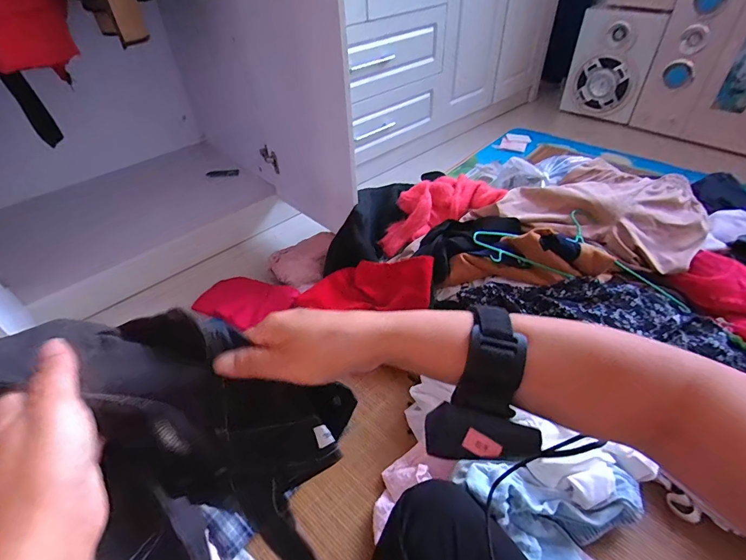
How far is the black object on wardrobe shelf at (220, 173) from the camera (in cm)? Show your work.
Edges: (205, 174), (239, 172)
Physical size ≈ 11.0 cm
Size in the image = sqrt((239 - 205)^2 + (174 - 172)^2) = 34 px
Focal length ≈ 400 px
Distance = focal length * physical size / size in the image = 400 * 11.0 / 34 = 129.4 cm
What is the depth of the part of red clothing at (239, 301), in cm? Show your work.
Edges: (191, 307), (299, 292)
Physical size ≈ 25.4 cm
Size in the image = sqrt((299 - 191)^2 + (307 - 292)^2) = 109 px
Distance = focal length * physical size / size in the image = 400 * 25.4 / 109 = 93.2 cm
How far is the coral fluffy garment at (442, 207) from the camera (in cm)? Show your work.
Edges: (384, 254), (506, 190)
Physical size ≈ 35.5 cm
Size in the image = sqrt((506 - 384)^2 + (254 - 190)^2) = 138 px
Distance = focal length * physical size / size in the image = 400 * 35.5 / 138 = 102.9 cm
